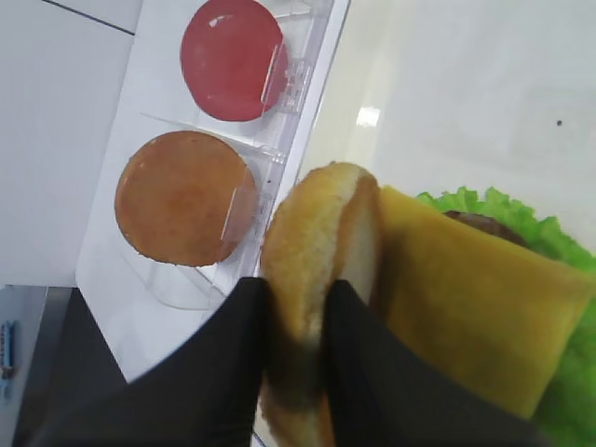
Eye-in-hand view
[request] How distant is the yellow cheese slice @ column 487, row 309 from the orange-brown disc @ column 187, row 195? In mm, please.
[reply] 214 millimeters.
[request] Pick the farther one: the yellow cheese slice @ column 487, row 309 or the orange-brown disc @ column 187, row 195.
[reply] The orange-brown disc.
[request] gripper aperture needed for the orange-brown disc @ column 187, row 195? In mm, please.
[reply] 89 millimeters.
